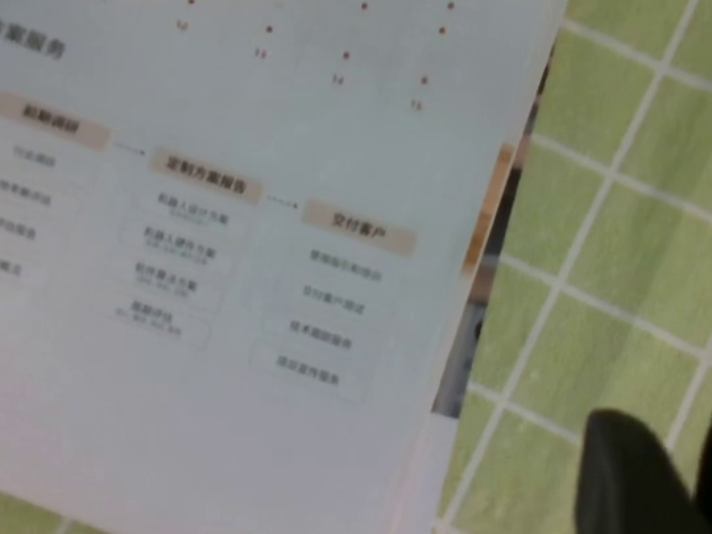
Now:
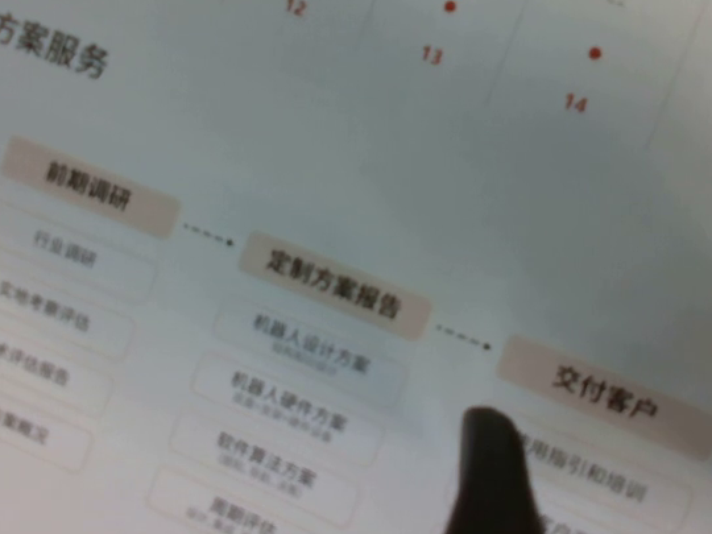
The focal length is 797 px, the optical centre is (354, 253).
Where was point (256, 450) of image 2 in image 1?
[160, 272]
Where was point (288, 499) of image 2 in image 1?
[180, 299]
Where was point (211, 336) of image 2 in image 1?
[131, 207]
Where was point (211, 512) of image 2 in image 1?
[131, 310]
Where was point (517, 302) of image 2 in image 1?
[311, 182]
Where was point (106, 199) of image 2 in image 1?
[63, 127]
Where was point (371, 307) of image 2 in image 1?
[229, 188]
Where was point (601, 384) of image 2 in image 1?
[356, 221]
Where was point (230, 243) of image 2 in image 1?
[142, 153]
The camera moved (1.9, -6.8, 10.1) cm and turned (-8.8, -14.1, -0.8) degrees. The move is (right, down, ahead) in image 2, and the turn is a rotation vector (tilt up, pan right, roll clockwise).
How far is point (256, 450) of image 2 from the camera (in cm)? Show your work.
Same point in image 1: (160, 272)
Lens distortion: small
Without the rotation = (160, 272) rotated by (8.8, 14.1, 0.8) degrees = (360, 148)
Disparity in y = 148 − 450 = -302 px
Pixels from centre = 148 − 253 = -105 px
Depth = (focal length × move down − pixels from centre × move ahead) ÷ disparity = (797 × (-6.8) − (-105) × 10.1) ÷ (-302) = (-5419.6 − (-1060.5)) ÷ (-302) = -4359.1 ÷ (-302) = 14.4 cm
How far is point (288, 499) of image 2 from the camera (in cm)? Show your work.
Same point in image 1: (180, 299)
Lens distortion: small
Without the rotation = (180, 299) rotated by (8.8, 14.1, 0.8) degrees = (379, 175)
Disparity in y = 175 − 499 = -324 px
Pixels from centre = 175 − 253 = -78 px
Depth = (focal length × move down − pixels from centre × move ahead) ÷ disparity = (797 × (-6.8) − (-78) × 10.1) ÷ (-324) = (-5419.6 − (-787.8)) ÷ (-324) = -4631.8 ÷ (-324) = 14.3 cm
